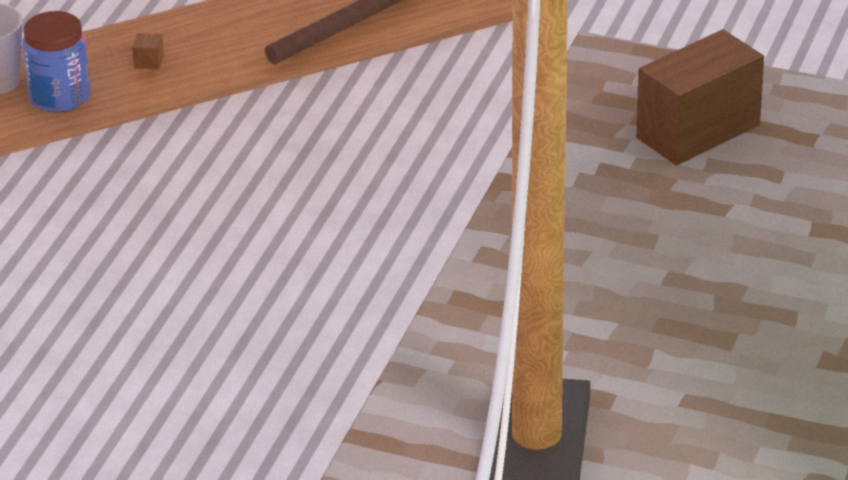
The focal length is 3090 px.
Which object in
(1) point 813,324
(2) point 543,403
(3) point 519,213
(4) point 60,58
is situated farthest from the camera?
(4) point 60,58

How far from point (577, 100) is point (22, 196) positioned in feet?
5.188

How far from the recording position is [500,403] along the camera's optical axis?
1.454 meters

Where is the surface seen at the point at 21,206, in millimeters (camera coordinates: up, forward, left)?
(38, 3503, 457)

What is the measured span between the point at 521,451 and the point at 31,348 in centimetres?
163.1

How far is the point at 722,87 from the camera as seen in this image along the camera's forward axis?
6.460ft

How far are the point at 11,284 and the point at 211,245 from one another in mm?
226

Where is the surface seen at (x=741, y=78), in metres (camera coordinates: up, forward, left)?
(0.103, 1.977, -0.203)

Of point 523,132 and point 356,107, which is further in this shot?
point 356,107

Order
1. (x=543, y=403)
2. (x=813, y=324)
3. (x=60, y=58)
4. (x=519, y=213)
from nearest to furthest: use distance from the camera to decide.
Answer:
(x=519, y=213) < (x=543, y=403) < (x=813, y=324) < (x=60, y=58)

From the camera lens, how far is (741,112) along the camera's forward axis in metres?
1.994

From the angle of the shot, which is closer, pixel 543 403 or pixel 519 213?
pixel 519 213

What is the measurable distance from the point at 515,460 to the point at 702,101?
33.5 cm

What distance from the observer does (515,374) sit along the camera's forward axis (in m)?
1.718

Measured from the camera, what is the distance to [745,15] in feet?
12.429

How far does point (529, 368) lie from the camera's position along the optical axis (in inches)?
67.22

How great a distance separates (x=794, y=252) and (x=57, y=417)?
4.763 ft

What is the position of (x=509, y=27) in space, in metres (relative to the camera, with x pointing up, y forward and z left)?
(0.260, 3.776, -0.105)

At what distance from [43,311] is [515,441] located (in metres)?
1.670

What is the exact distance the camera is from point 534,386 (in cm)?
171.4

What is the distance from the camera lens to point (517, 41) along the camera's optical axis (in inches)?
62.25

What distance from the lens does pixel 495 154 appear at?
3.567 m
